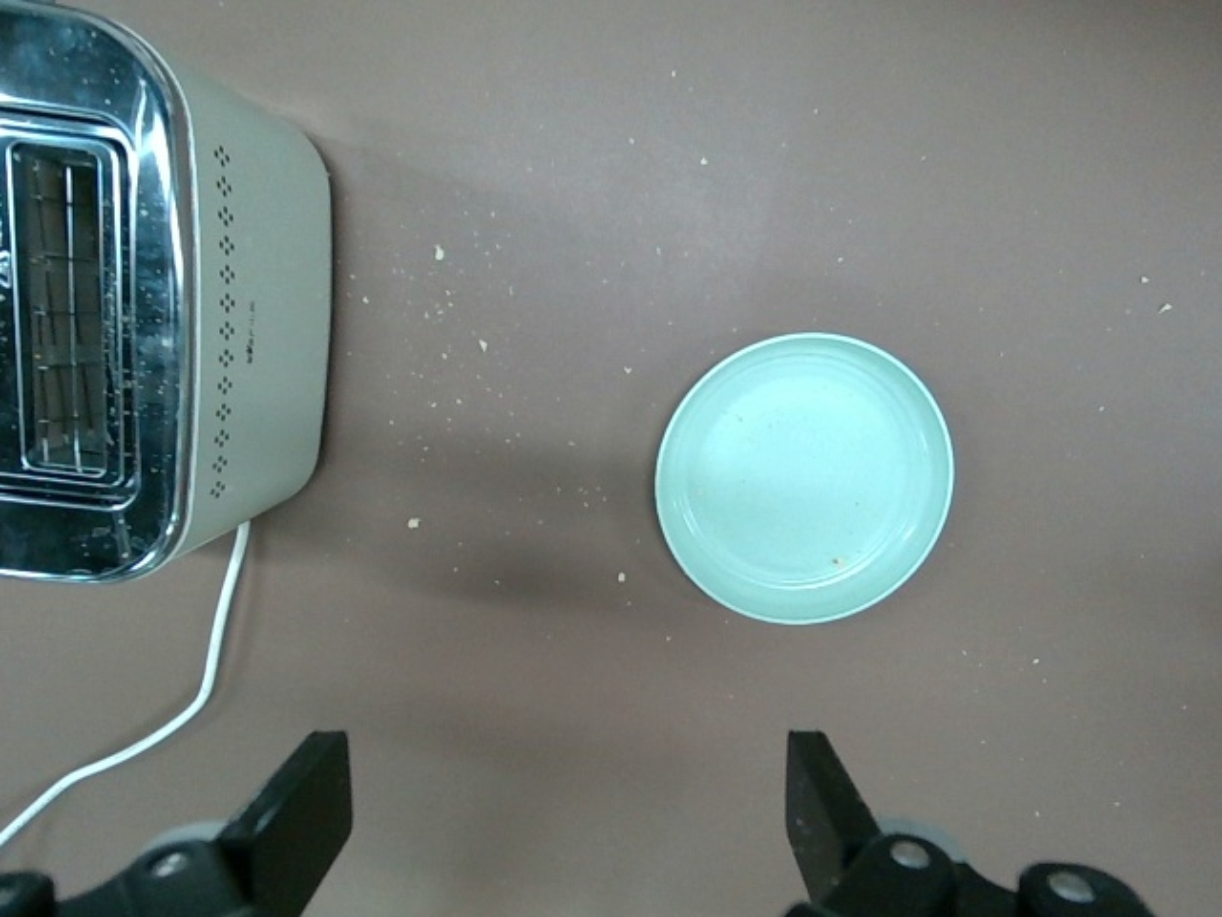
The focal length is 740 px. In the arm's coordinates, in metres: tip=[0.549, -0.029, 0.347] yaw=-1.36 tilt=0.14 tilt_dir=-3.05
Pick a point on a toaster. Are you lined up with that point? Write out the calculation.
Toaster: pixel (167, 209)
Going straight down, the gripper lands at: (610, 441)
Gap right in the image ≈ -0.179 m
Gap up in the image ≈ 0.137 m
Image right, in the arm's axes = (cos(yaw), sin(yaw)) = (cos(-1.36), sin(-1.36)) = (0.209, -0.978)
Image up, in the arm's axes = (-sin(yaw), cos(yaw)) = (0.978, 0.209)
Move = gap right × image right + gap up × image up = -0.179 × (0.209, -0.978) + 0.137 × (0.978, 0.209) = (0.097, 0.204) m
Target = tip + move = (0.549, -0.029) + (0.097, 0.204) = (0.646, 0.175) m
Length of the move = √(0.097² + 0.204²) = 0.226 m
Lined up (within 0.02 m)? 0.226 ≥ 0.02, so no
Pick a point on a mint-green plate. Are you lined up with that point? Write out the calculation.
Mint-green plate: pixel (804, 486)
Going straight down, the gripper lands at: (610, 441)
Gap right in the image ≈ 0.134 m
Gap up in the image ≈ -0.033 m
Image right, in the arm's axes = (cos(yaw), sin(yaw)) = (cos(-1.36), sin(-1.36)) = (0.209, -0.978)
Image up, in the arm's axes = (-sin(yaw), cos(yaw)) = (0.978, 0.209)
Move = gap right × image right + gap up × image up = 0.134 × (0.209, -0.978) + (-0.033) × (0.978, 0.209) = (-0.004, -0.138) m
Target = tip + move = (0.549, -0.029) + (-0.004, -0.138) = (0.545, -0.167) m
Length of the move = √((-0.004)² + (-0.138)²) = 0.138 m
Lined up (within 0.02 m)? 0.138 ≥ 0.02, so no
